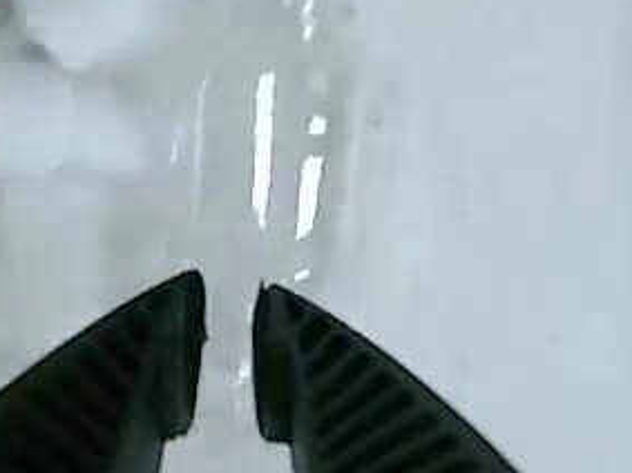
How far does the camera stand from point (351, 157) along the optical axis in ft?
0.685

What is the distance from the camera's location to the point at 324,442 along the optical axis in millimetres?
107

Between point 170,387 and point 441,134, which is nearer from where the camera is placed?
point 170,387

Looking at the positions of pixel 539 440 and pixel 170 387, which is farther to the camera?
pixel 539 440

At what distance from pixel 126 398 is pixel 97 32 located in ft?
0.290

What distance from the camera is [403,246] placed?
0.218 meters

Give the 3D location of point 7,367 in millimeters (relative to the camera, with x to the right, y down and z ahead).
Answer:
(-73, 31, 236)

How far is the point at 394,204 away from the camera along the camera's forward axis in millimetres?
214

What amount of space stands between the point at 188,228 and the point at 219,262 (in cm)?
1.1

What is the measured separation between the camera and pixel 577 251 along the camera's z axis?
21.9 centimetres

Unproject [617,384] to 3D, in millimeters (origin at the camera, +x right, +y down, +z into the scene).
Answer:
(69, 34, 235)

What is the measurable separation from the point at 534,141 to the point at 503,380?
0.060m

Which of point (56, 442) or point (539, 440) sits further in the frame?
point (539, 440)

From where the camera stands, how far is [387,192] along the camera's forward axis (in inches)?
8.36

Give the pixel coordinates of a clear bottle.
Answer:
[293,128]

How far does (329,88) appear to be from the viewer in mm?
202

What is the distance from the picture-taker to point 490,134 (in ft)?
0.677
